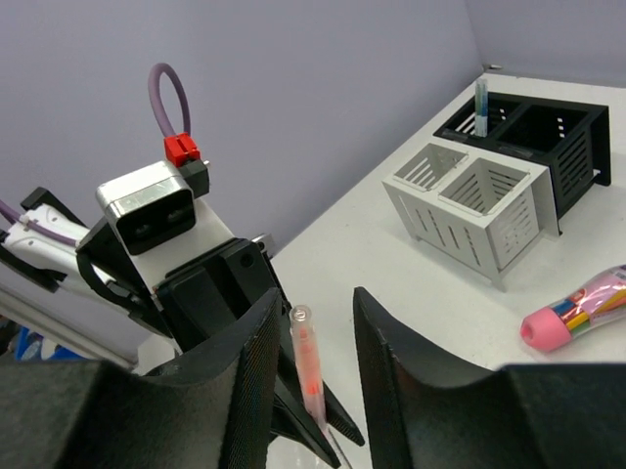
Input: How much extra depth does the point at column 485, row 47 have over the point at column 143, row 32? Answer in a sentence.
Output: The point at column 485, row 47 sits deeper in the scene than the point at column 143, row 32, by 275 mm.
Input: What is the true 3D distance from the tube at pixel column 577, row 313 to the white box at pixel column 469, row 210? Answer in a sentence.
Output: The estimated distance from the white box at pixel column 469, row 210 to the tube at pixel column 577, row 313 is 154 mm.
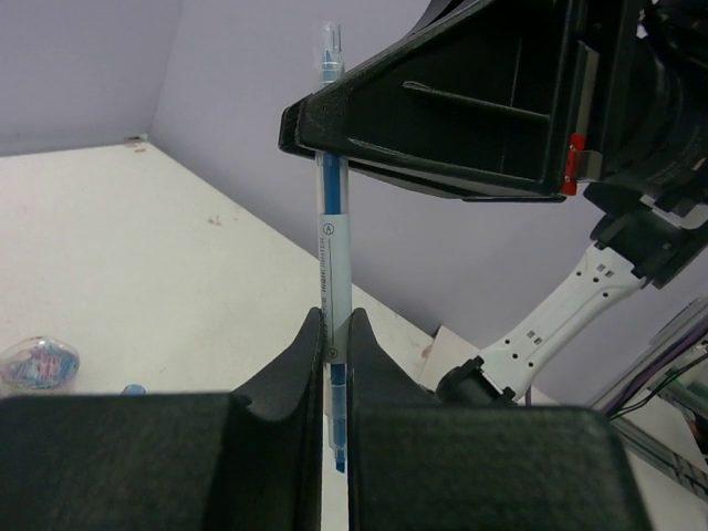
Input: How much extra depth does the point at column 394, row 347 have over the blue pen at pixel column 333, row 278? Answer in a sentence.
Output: The point at column 394, row 347 sits deeper in the scene than the blue pen at pixel column 333, row 278, by 583 mm.
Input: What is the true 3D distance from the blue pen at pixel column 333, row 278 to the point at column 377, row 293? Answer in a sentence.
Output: The estimated distance from the point at column 377, row 293 to the blue pen at pixel column 333, row 278 is 718 mm.
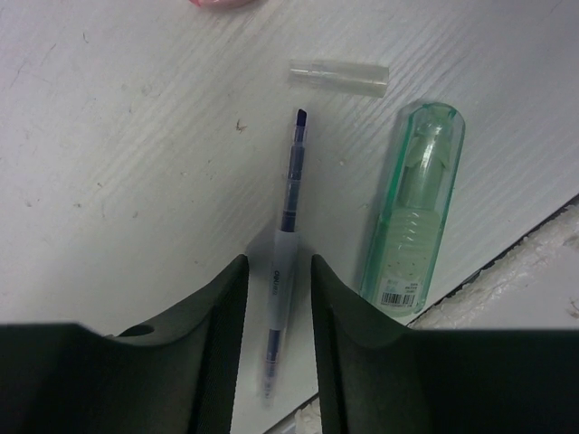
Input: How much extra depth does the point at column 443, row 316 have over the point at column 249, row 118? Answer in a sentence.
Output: The point at column 443, row 316 sits deeper in the scene than the point at column 249, row 118, by 28 mm.
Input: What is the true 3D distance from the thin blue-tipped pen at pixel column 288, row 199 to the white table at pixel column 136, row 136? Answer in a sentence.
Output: The estimated distance from the white table at pixel column 136, row 136 to the thin blue-tipped pen at pixel column 288, row 199 is 62 mm.
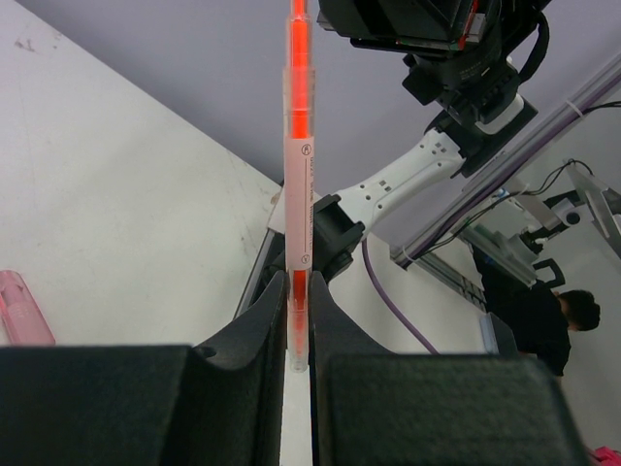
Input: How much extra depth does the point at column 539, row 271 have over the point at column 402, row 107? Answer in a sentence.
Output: The point at column 539, row 271 sits deeper in the scene than the point at column 402, row 107, by 871 mm.
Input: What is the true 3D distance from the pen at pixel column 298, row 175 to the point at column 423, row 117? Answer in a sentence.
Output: The estimated distance from the point at column 423, row 117 to the pen at pixel column 298, row 175 is 617 mm.
